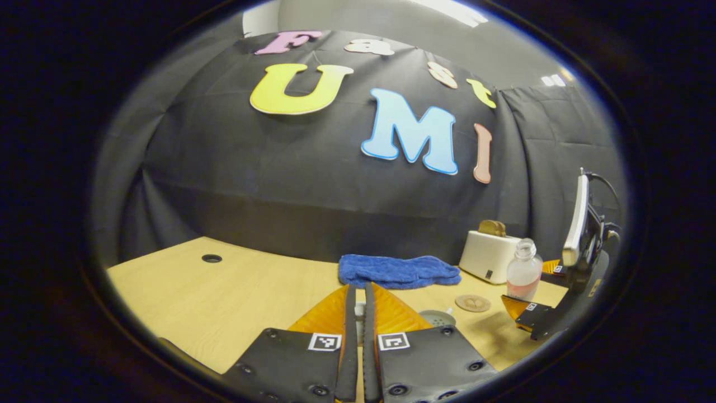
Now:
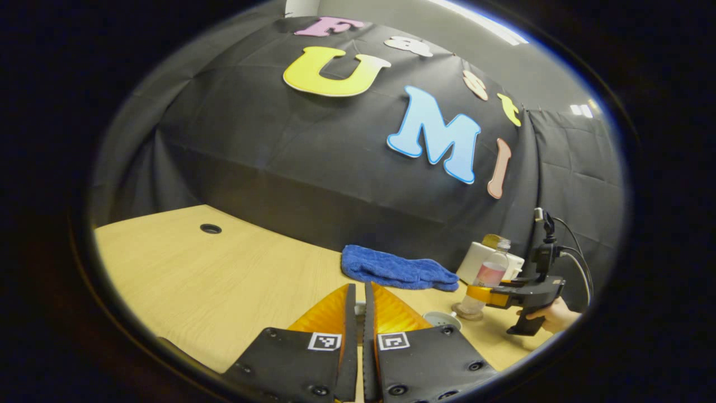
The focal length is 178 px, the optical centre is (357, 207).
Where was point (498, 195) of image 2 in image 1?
[486, 179]
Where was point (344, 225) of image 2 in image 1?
[336, 236]
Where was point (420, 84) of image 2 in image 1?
[385, 84]
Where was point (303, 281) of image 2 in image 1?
[303, 295]
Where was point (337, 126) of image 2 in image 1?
[310, 142]
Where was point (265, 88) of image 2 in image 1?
[235, 115]
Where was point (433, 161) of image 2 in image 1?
[411, 159]
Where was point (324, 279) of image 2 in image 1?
[322, 290]
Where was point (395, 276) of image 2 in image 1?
[392, 279]
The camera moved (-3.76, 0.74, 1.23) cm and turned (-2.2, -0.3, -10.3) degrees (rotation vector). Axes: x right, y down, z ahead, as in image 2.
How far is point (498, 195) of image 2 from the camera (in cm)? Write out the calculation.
In image 1: (486, 179)
Lens distortion: too large to triangulate
Depth ≈ 63.3 cm
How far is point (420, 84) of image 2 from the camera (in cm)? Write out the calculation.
In image 1: (385, 84)
Lens distortion: too large to triangulate
Depth ≈ 51.8 cm
